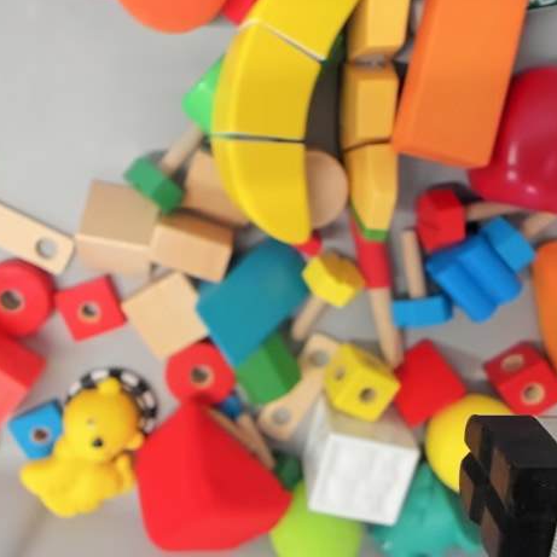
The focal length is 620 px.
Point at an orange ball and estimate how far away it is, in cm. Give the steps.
Position in the image: (170, 4)
Edges: (122, 4), (224, 4)
Size in pixels = 224 − 122 = 102 px
True size ≈ 4.8 cm
Depth = focal length × true size / size in pixels = 620 × 4.8 / 102 = 29.2 cm
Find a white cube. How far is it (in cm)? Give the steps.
Position in the image: (358, 460)
Edges: (348, 517), (367, 422)
Size in pixels = √((367 − 348)² + (517 − 422)²) = 97 px
True size ≈ 5.9 cm
Depth = focal length × true size / size in pixels = 620 × 5.9 / 97 = 37.7 cm
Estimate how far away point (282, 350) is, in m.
0.38
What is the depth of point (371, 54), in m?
0.32
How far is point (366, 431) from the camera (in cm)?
37.3
